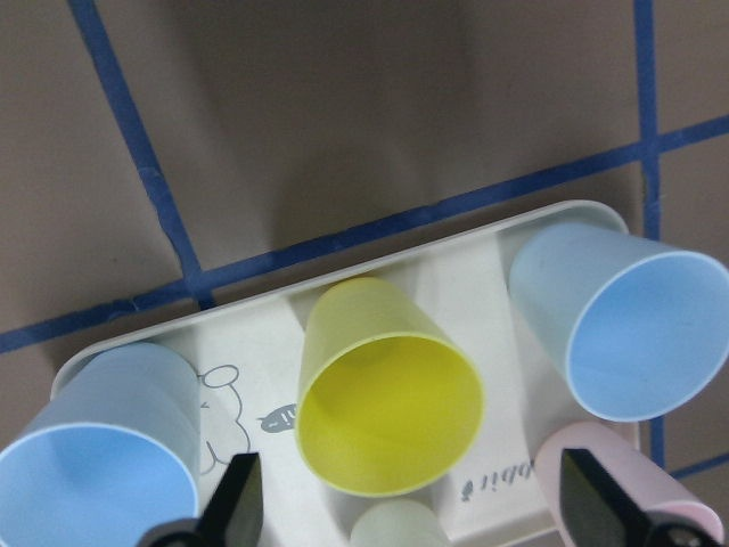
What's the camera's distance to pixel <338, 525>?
Approximately 32.4 centimeters.
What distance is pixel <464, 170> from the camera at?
26.1 centimeters or so.
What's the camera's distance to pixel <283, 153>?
I'd say 24.3 centimeters.
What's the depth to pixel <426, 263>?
Approximately 27.2 centimeters.
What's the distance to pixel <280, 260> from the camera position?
26.2 centimeters from the camera.
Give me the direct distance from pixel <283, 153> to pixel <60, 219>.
That's roughly 10.4 centimeters.
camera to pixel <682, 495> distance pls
Somewhere near 26.5 centimeters.
